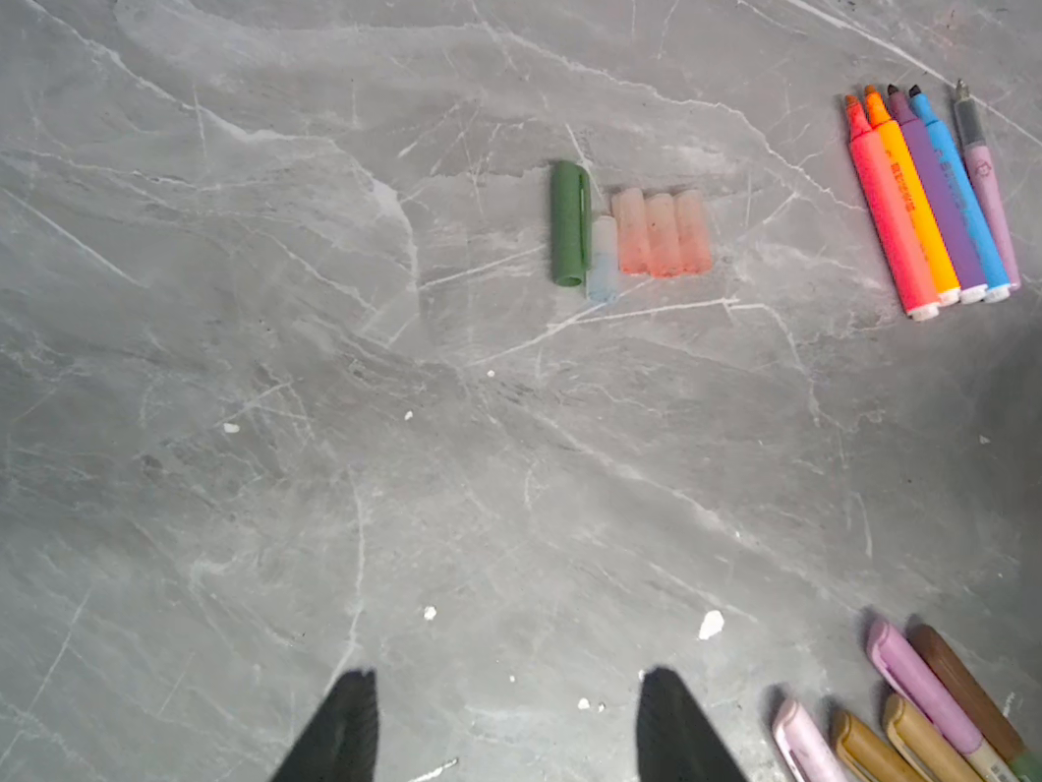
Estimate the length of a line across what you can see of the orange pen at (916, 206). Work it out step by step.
True size ≈ 12.3 cm
Edge pixels: (870, 87), (954, 303)
Size in the image = √((954 - 870)² + (303 - 87)²) = 232 px
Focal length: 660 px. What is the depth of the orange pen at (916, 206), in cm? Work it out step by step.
Depth = focal length × true size / size in the image = 660 × 12.3 / 232 = 35.0 cm
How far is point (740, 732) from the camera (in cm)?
27.3
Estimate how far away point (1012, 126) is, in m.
0.405
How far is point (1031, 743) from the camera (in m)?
0.297
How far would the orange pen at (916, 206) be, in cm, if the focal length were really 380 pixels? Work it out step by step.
Depth = focal length × true size / size in the image = 380 × 12.3 / 232 = 20.1 cm
